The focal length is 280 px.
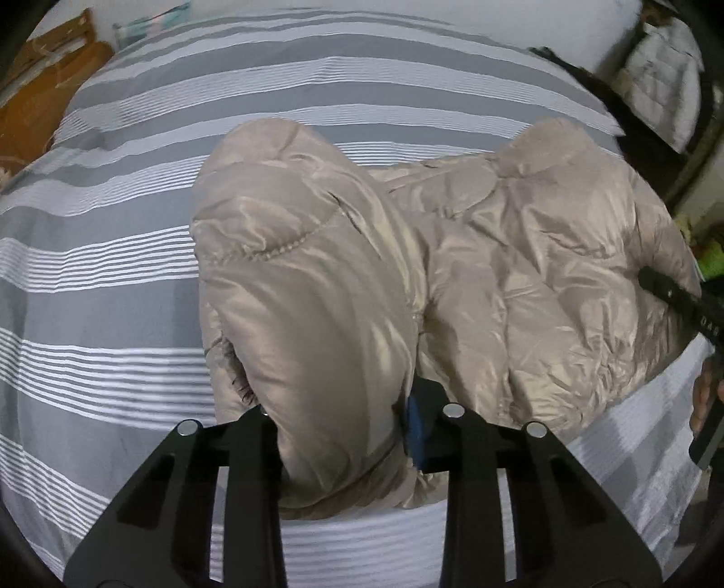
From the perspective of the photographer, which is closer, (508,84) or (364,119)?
(364,119)

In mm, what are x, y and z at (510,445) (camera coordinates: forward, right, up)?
(64, 42, -45)

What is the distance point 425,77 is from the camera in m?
0.573

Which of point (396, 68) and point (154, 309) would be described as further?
point (396, 68)

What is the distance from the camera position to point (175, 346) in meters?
0.233

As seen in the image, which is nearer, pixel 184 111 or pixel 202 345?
pixel 202 345

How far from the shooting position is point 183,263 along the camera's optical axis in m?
0.282

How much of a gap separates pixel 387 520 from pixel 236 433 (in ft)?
0.537

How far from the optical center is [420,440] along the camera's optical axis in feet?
0.236

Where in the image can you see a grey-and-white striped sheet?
(112, 253)

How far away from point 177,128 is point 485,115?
768mm

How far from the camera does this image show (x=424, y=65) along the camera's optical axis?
574 mm

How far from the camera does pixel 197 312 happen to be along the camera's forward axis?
10.03 inches

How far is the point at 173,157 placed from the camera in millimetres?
395

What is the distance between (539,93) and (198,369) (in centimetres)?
110.7

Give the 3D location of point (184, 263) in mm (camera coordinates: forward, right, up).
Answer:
(283, -217, 34)

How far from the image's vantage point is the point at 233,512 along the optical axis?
1.55 inches

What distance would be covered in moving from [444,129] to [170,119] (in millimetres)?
665
